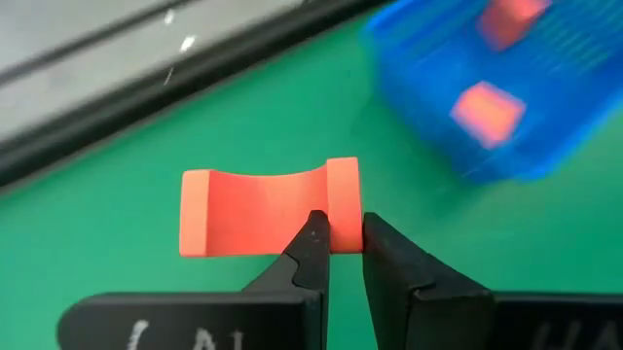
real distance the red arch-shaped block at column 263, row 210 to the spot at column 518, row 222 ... 15 centimeters
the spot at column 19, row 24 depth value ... 23 centimeters
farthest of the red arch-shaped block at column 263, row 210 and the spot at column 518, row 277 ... The spot at column 518, row 277
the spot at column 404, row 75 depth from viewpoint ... 17 centimeters
